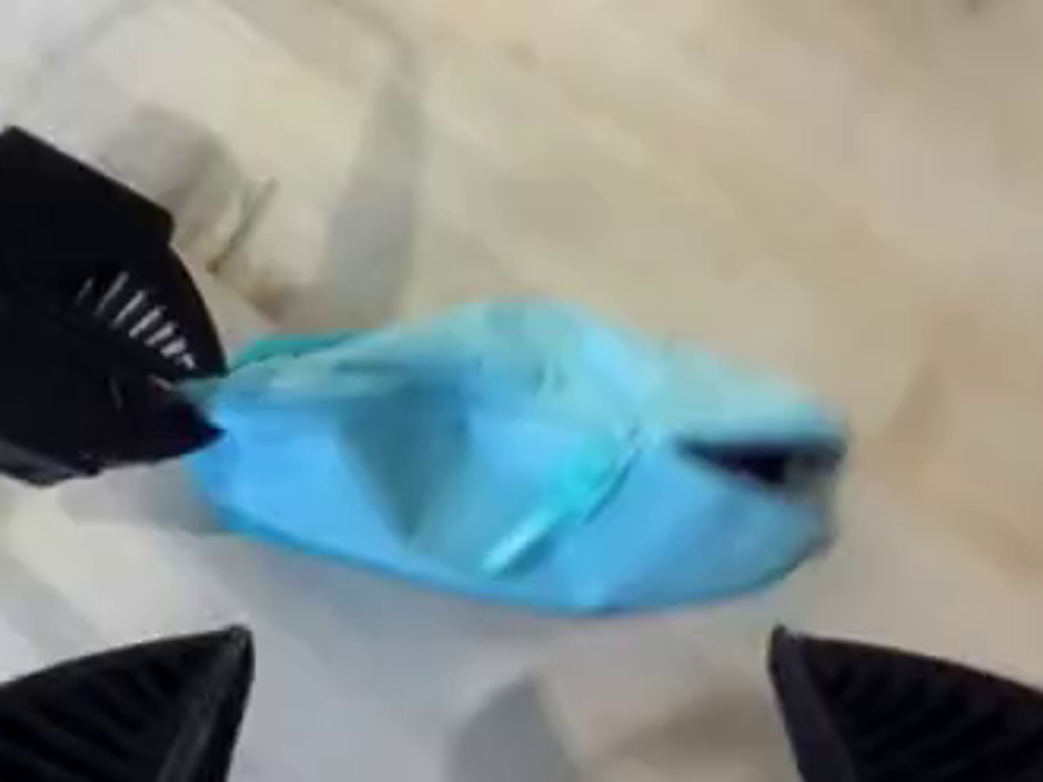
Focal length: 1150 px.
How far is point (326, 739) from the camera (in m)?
0.43
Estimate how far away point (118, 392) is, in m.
0.34
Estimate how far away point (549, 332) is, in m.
0.37
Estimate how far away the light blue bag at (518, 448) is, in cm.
35.8
